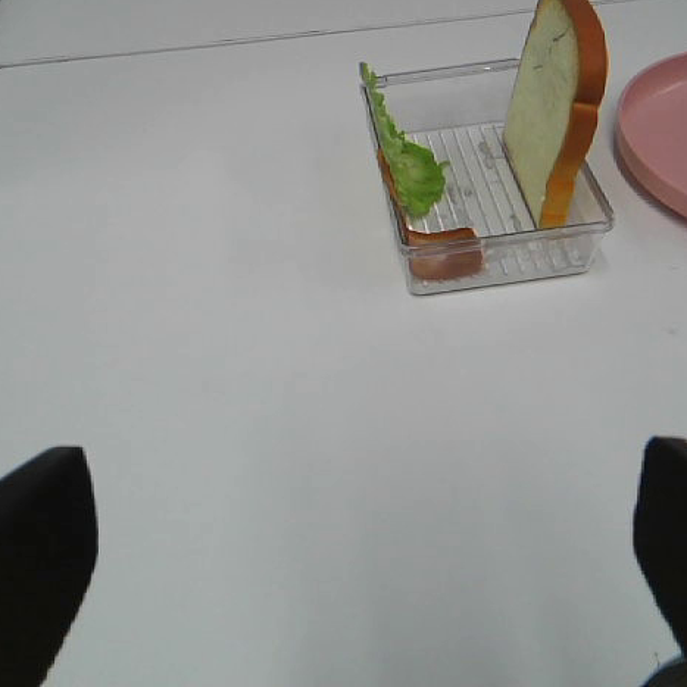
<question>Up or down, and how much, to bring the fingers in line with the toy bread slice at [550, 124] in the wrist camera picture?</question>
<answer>Offset is 1.3 cm up.</answer>
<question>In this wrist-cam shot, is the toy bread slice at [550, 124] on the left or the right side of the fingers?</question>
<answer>right</answer>
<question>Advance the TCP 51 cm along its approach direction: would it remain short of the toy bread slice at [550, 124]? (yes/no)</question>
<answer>No.</answer>
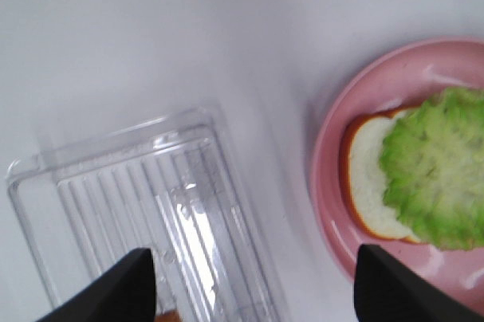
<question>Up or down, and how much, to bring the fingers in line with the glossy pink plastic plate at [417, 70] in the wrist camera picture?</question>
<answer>Offset is 3.8 cm up.</answer>
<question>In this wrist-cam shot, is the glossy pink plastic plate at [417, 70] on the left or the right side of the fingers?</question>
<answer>right</answer>
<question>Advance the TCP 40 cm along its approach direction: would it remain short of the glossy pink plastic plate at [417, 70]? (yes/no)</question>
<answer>No.</answer>
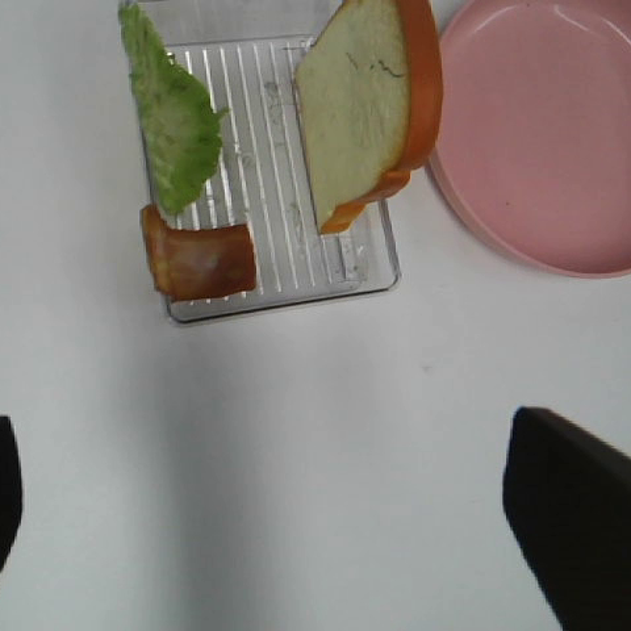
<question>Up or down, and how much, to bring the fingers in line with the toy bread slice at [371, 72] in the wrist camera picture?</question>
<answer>Offset is 5.7 cm up.</answer>
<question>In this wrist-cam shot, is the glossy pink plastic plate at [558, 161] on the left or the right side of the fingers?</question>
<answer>right</answer>
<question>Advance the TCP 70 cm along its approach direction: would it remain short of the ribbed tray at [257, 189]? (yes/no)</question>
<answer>No.</answer>
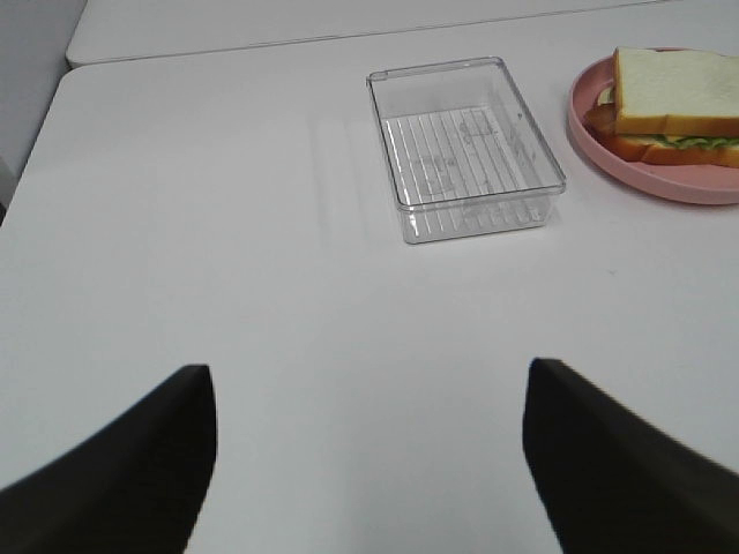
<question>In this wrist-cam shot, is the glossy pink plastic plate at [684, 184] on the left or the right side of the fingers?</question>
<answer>right</answer>
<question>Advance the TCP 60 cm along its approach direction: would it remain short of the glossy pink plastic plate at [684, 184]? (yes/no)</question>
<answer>No.</answer>
